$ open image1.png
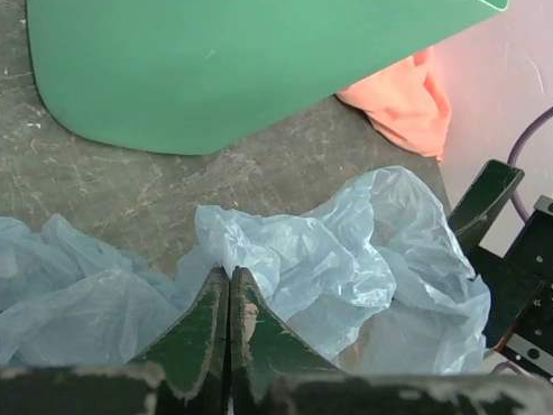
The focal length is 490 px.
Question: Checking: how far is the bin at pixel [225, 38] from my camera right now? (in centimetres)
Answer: 24.7 centimeters

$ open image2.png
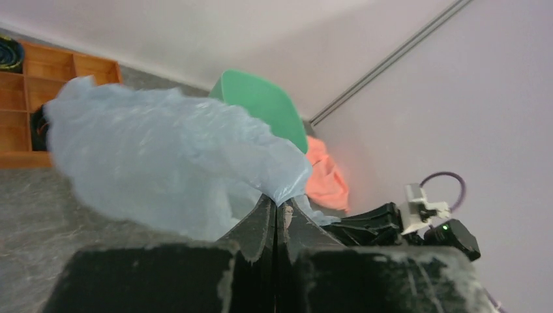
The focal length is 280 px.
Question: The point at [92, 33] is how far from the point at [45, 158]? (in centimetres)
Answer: 36.4 centimeters

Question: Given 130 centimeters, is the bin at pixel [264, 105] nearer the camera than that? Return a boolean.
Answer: true

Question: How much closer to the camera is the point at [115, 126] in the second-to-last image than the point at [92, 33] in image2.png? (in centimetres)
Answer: 34.9 centimeters

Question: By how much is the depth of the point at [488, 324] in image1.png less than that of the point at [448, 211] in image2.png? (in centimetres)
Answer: 14.7 centimeters

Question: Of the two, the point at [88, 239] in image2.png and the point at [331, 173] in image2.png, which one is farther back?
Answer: the point at [331, 173] in image2.png

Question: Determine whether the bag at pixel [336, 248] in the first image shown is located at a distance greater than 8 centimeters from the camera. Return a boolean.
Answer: true

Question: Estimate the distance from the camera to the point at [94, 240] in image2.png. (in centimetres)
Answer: 50.7 centimeters

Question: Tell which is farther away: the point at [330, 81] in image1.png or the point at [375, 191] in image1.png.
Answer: the point at [330, 81] in image1.png

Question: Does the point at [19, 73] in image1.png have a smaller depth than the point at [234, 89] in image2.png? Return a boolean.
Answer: true

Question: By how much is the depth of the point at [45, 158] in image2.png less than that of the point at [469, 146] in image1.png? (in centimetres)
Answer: 32.8 centimeters

